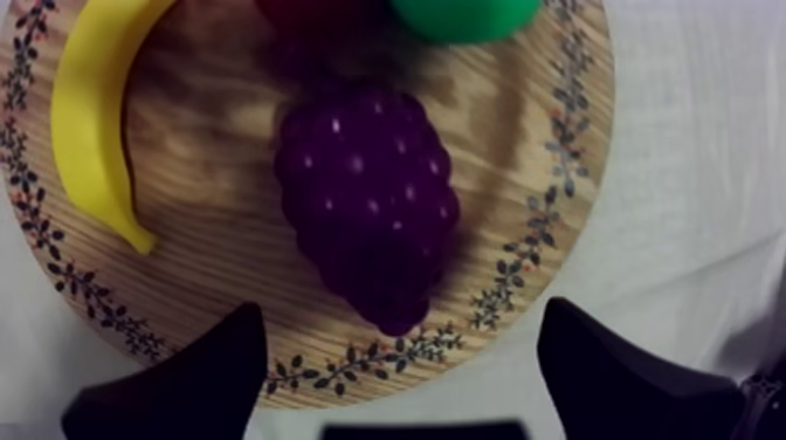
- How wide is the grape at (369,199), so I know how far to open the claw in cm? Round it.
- About 6 cm
